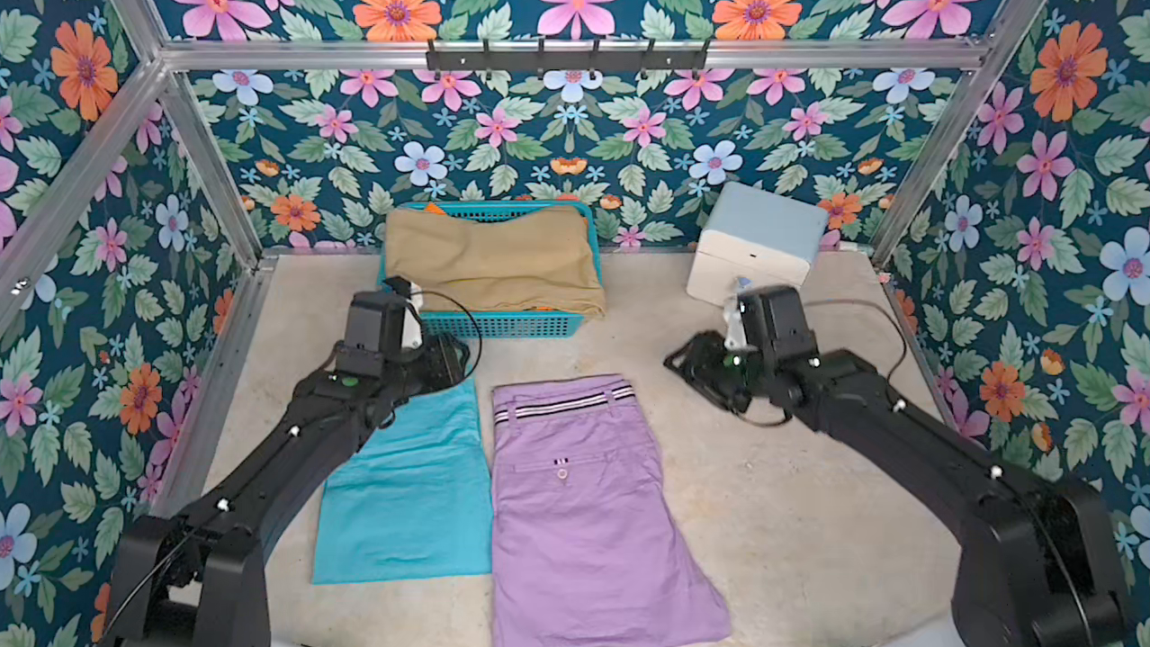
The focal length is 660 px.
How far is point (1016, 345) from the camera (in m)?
0.94
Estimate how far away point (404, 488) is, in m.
0.91
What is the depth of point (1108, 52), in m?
0.78
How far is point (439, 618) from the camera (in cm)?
83.0
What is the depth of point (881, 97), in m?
1.02
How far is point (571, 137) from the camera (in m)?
1.09
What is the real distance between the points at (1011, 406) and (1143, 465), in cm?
20.5
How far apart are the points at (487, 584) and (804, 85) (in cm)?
86.3
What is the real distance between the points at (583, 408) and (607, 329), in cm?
17.3
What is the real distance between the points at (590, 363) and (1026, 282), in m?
0.62
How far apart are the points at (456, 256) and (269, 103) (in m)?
0.38
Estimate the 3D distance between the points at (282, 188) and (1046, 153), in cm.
116.0
